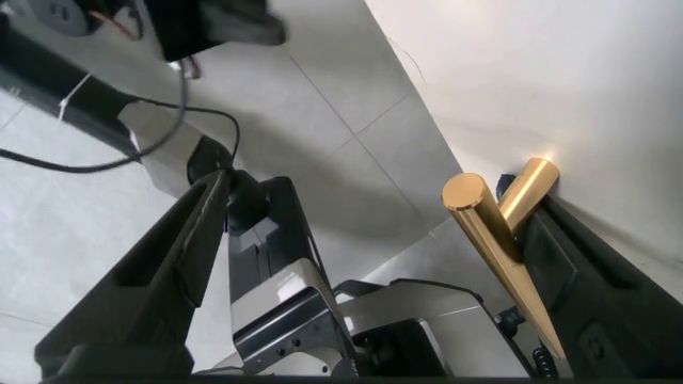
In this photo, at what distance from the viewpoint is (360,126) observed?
616 mm

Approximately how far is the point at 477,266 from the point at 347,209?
0.326 meters

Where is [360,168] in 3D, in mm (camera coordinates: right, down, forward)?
(43, -48, 716)

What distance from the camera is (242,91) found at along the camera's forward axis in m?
0.567

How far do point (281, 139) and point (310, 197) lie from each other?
6.35 inches

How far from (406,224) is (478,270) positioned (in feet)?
0.633

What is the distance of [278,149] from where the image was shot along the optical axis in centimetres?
66.0

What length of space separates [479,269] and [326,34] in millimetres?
601

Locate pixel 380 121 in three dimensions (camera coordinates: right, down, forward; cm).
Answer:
(7.2, -12.3, 61.3)

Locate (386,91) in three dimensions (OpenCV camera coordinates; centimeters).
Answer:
(7.8, -16.4, 57.0)

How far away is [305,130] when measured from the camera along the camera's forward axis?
0.628 m

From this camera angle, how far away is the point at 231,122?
23.84 inches

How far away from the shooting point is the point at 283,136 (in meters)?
0.636

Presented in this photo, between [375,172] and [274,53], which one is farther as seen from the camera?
[375,172]

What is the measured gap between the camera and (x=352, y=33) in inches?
19.70

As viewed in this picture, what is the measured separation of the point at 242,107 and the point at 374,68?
227mm

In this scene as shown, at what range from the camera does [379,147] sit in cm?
67.5

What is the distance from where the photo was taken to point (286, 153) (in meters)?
0.668

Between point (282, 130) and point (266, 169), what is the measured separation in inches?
3.92
